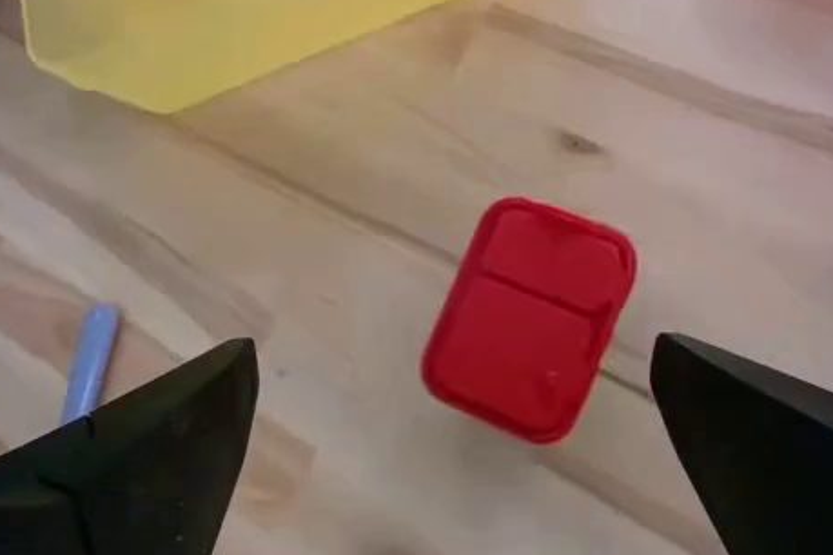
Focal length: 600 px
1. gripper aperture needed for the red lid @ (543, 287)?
I'd estimate 4.6 centimetres.
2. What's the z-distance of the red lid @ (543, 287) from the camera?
I'd estimate 17.0 centimetres.
